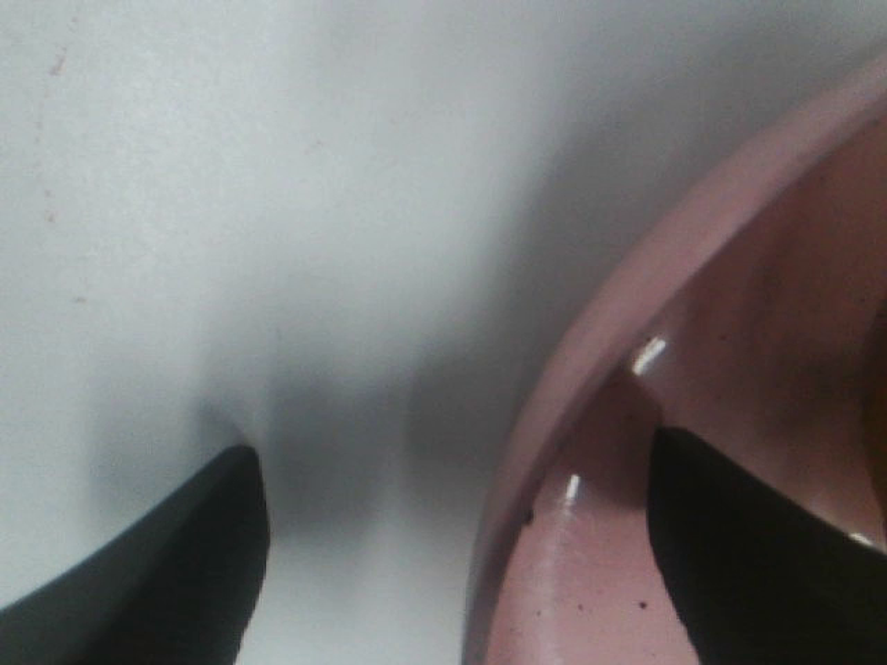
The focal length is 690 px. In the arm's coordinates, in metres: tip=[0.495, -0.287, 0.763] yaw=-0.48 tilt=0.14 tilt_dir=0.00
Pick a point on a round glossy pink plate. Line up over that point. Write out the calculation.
Round glossy pink plate: pixel (549, 408)
Going straight down, the gripper lands at: (445, 487)
Gap right in the image: about 0.016 m
Gap up in the image: about 0.016 m
Image right, in the arm's axes = (cos(yaw), sin(yaw)) = (cos(-0.48), sin(-0.48)) = (0.887, -0.462)
Image up, in the arm's axes = (-sin(yaw), cos(yaw)) = (0.462, 0.887)
Move = gap right * image right + gap up * image up = 0.016 * (0.887, -0.462) + 0.016 * (0.462, 0.887) = (0.022, 0.007) m
Target = tip + move = (0.495, -0.287) + (0.022, 0.007) = (0.517, -0.280) m
Length of the move = sqrt(0.022^2 + 0.007^2) = 0.023 m
Lined up before the move (within 0.02 m)? 0.023 >= 0.02, so no
